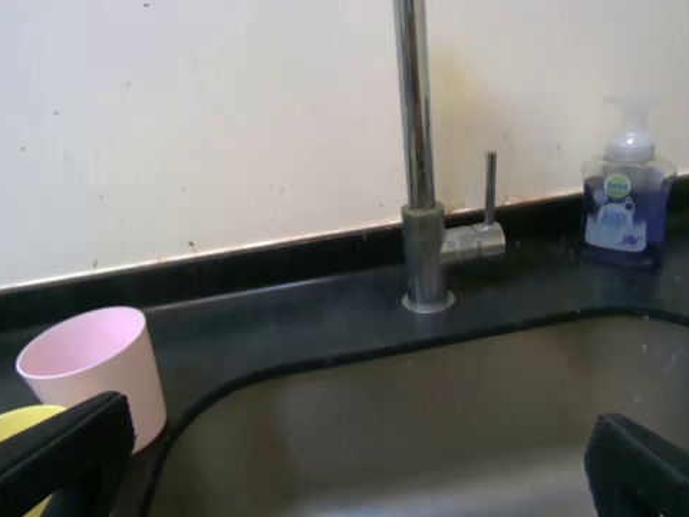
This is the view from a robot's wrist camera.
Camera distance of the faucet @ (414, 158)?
39.5 cm
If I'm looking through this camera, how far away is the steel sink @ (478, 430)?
44.7 cm
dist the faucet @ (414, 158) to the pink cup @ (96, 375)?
28.2 cm
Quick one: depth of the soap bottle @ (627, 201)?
45.2 cm
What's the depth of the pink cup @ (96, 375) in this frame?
29.0 cm
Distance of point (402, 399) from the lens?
42.1 cm
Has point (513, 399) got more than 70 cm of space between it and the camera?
no
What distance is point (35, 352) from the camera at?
31.1 cm
